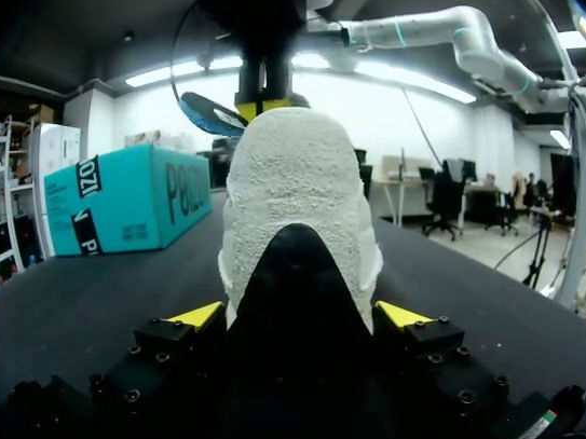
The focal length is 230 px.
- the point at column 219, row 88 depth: 111.2 inches.
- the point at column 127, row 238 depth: 11.1 inches.
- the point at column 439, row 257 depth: 9.0 inches.
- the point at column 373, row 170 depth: 133.1 inches.
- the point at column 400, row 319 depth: 2.7 inches.
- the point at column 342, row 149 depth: 3.2 inches.
